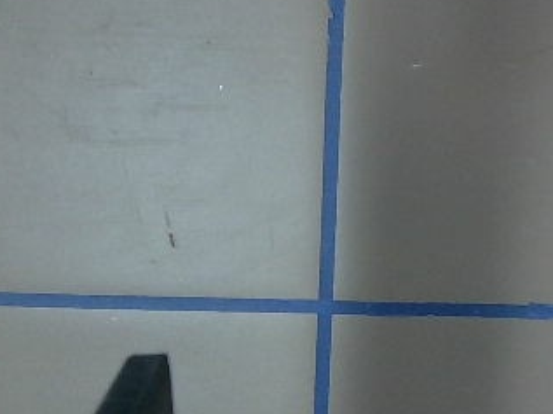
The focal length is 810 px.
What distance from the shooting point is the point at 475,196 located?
1.701 ft

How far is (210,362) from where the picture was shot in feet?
1.83

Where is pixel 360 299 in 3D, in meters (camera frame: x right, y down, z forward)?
(0.056, 0.062, 0.540)

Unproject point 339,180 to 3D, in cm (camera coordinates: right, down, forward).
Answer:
(4.1, -1.7, 52.2)

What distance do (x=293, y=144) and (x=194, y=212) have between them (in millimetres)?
79

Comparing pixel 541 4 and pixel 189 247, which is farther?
pixel 189 247

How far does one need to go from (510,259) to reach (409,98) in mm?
127

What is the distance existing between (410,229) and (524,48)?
137 mm

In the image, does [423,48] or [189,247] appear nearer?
[423,48]

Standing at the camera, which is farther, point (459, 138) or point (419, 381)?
point (419, 381)

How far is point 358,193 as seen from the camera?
20.59 inches

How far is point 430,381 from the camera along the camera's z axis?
55.0cm

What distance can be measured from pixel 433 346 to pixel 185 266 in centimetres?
17.4

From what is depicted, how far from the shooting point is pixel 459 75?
1.644 ft

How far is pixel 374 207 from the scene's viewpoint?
1.721 ft

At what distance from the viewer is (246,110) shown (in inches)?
20.26

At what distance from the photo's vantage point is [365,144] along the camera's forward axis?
0.52m

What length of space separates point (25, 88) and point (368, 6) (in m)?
0.22

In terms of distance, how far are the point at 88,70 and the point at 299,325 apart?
21.4 centimetres

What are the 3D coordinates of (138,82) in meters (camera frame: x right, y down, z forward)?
(-0.086, -0.078, 0.514)

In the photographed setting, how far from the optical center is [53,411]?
0.57 m
